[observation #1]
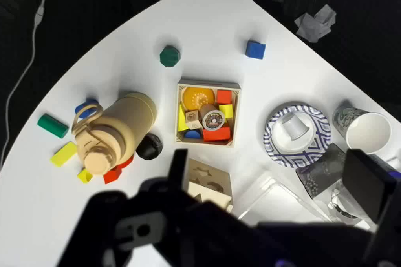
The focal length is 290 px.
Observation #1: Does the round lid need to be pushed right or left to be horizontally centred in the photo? Right
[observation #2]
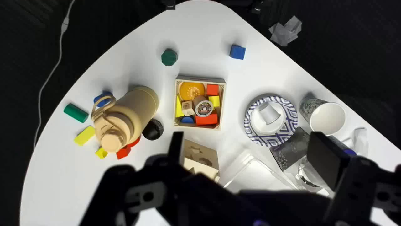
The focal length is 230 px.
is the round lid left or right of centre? Left
